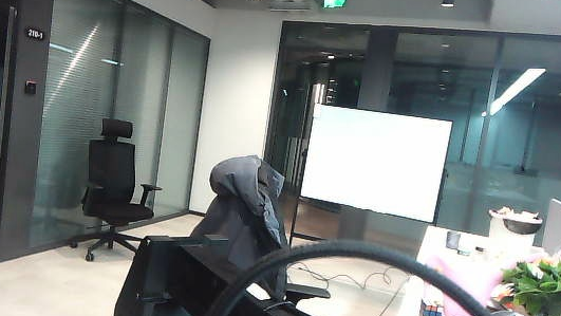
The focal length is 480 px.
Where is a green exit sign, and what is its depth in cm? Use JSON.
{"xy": [332, 1], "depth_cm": 454.1}
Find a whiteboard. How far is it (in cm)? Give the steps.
Position in the image: (378, 162)
Edges: (307, 150), (442, 172)
Size in pixels = sqrt((442 - 307)**2 + (172 - 150)**2) = 137 px
Real size ~ 81.0 cm
Distance from the camera = focal length * real size / size in pixels = 480 * 81.0 / 137 = 283.8 cm
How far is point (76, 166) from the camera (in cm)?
355.0
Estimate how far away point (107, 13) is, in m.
3.66
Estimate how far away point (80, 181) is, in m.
3.60
